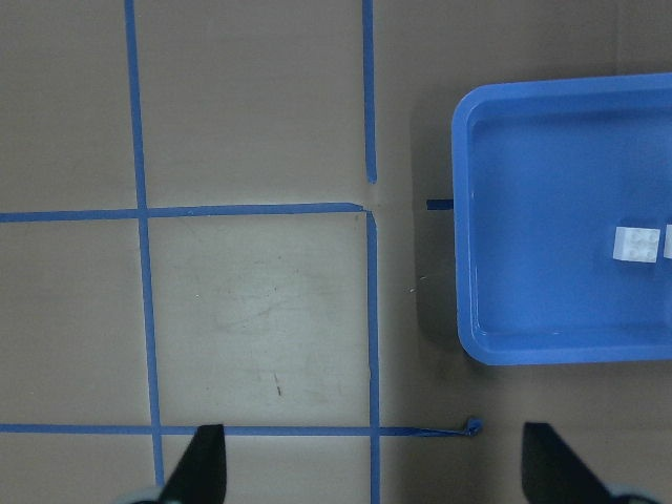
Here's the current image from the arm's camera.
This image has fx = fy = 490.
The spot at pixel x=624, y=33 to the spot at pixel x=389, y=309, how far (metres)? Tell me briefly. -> Best guess: 0.351 metres.
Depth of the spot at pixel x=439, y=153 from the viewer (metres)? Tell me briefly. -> Depth: 0.488 metres.
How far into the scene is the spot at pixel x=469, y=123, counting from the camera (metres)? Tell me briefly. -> About 0.470 metres.
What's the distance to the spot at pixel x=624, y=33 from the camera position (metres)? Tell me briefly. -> It's about 0.464 metres away.
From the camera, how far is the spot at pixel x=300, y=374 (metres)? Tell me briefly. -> Depth: 0.522 metres.
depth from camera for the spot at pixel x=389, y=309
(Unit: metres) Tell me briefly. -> That's 0.508 metres.
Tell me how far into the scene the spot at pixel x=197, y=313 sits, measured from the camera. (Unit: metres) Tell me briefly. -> I'd say 0.523 metres.
